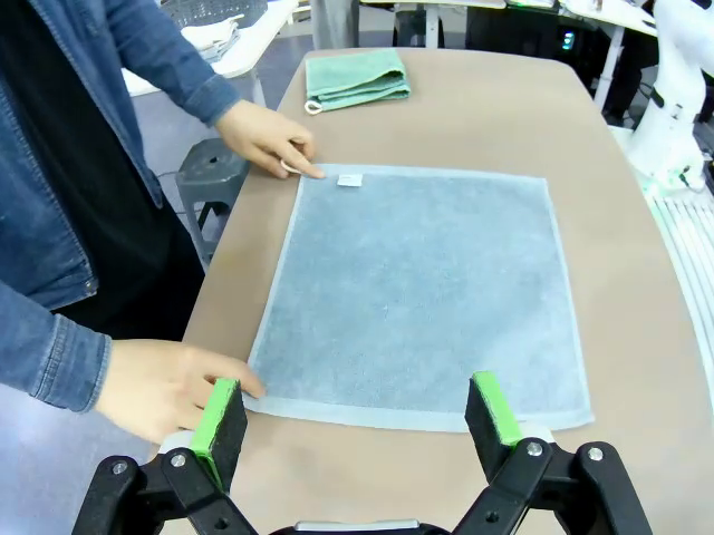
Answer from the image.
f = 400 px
What depth does the camera see the pale grey-blue towel at <418, 295> at in centimeters?
It's about 42.4 cm away.
How far away from the viewer does the grey stool at <206, 167> sit in centimeters?
The camera is 133.9 cm from the grey stool at <206, 167>.
Which is at a greater distance from the camera, pixel <201, 176> or the mint green towel at <357, 76>?
Looks like pixel <201, 176>.
Can you tell how far pixel <247, 51> is from the camera in centimeters?
Roughly 88.0 cm from the viewpoint.
